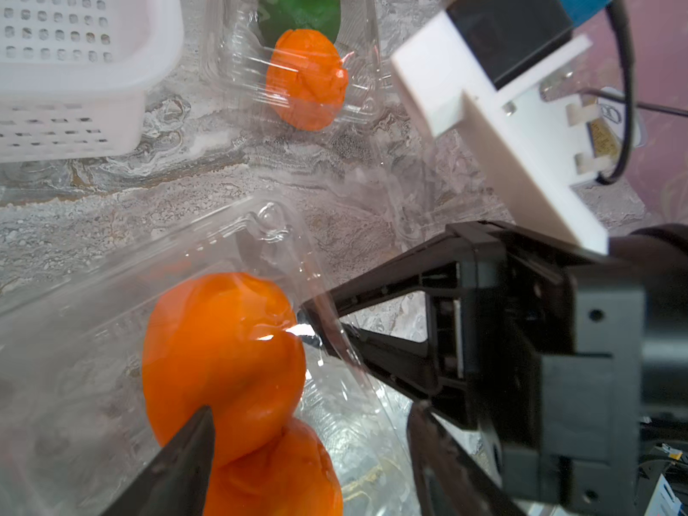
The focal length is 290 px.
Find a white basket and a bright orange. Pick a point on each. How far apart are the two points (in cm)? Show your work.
White basket: at (27, 78), depth ≈ 10.5 cm
Bright orange: at (308, 78), depth ≈ 21.1 cm
Gap in the image plane ≈ 11.7 cm
Depth gap = 21.1 − 10.5 = 10.6 cm
Distance = √(gap in the image plane² + depth gap²) = √(11.7² + 10.6²) = 15.8 cm
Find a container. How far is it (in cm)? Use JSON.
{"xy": [35, 405], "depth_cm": 16.3}
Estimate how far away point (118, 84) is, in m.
0.116
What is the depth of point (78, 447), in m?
0.164
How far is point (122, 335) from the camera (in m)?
0.184
